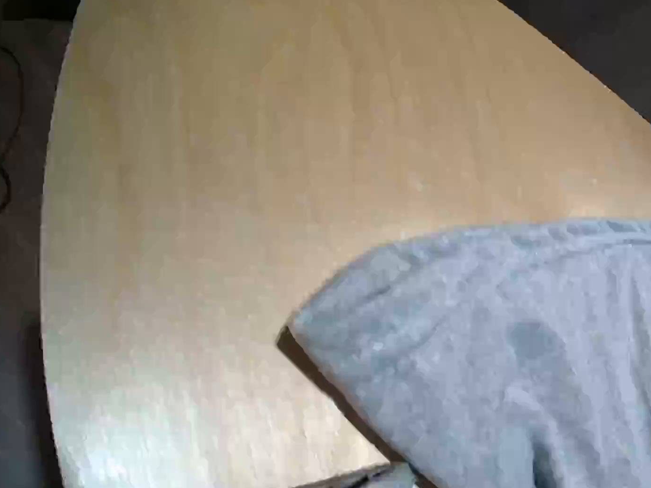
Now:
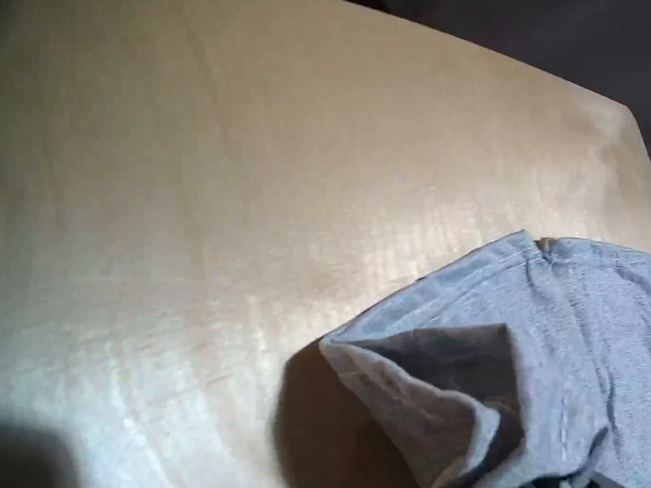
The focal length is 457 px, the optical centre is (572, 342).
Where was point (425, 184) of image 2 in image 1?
[589, 178]
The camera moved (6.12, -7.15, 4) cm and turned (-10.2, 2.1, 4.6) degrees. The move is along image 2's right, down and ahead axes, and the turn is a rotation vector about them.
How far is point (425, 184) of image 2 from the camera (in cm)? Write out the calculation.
Same point in image 1: (589, 178)
Lens distortion: small
With the camera's turn undone = (589, 178) rotated by (10.2, -2.1, -4.6) degrees = (555, 79)
Parallax in x = 555 - 425 = 130 px
Pixels from centre = 555 - 572 = -17 px
Depth = (focal length · move right - pixels from centre · move ahead) / parallax = (457 · 6.12 - (-17) · 4) / 130 = (2796.84 - (-68)) / 130 = 2864.84 / 130 = 22.0 cm
